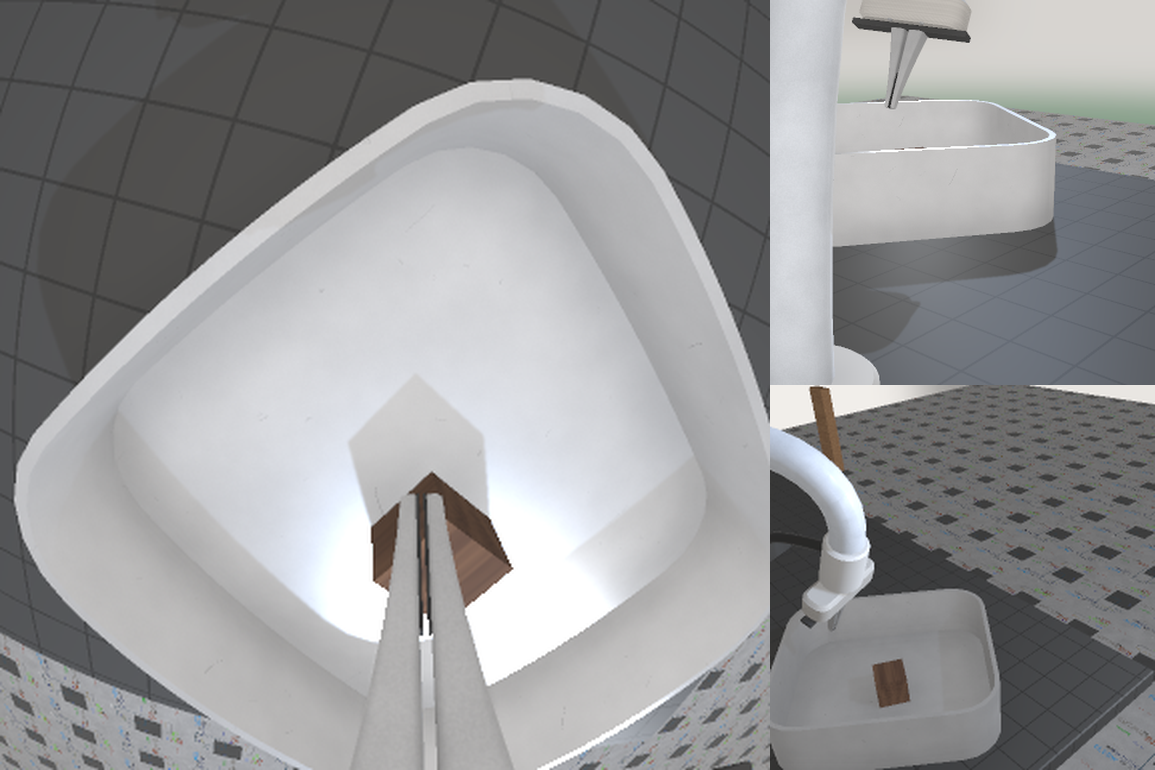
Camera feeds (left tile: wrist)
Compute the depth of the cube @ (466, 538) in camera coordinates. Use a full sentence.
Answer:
The z-distance from the camera to the cube @ (466, 538) is 19.8 cm.
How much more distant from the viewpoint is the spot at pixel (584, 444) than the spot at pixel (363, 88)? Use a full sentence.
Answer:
Relative to the spot at pixel (363, 88), the spot at pixel (584, 444) is further back by 5.2 cm.
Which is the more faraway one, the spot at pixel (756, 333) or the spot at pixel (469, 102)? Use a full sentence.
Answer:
Given the spot at pixel (756, 333) and the spot at pixel (469, 102), the farther one from the lens is the spot at pixel (756, 333).
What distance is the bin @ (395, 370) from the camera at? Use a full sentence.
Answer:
The estimated depth of the bin @ (395, 370) from the camera is 22.2 cm.
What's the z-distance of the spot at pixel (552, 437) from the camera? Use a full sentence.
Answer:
The spot at pixel (552, 437) is at a depth of 23.6 cm.
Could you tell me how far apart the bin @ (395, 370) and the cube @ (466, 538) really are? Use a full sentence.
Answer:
Measured in 3D, the distance from the bin @ (395, 370) to the cube @ (466, 538) is 8.2 cm.
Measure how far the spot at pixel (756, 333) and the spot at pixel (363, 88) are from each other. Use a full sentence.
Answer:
Measured in 3D, the distance from the spot at pixel (756, 333) to the spot at pixel (363, 88) is 25.9 cm.
